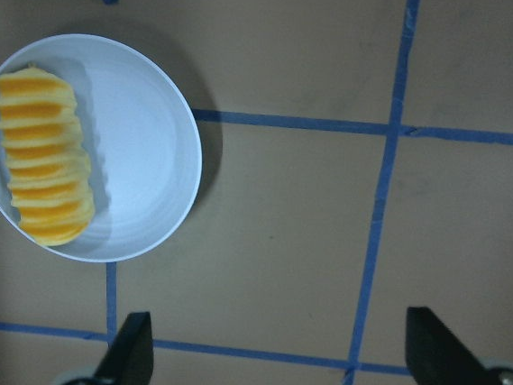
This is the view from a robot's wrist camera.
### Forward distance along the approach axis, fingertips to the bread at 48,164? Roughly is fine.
19 centimeters.

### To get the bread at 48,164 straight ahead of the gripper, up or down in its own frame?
Up.

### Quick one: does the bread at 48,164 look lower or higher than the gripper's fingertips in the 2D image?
Higher.

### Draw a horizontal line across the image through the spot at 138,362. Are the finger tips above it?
Yes.

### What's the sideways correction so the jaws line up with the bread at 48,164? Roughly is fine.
Left 18 centimeters.

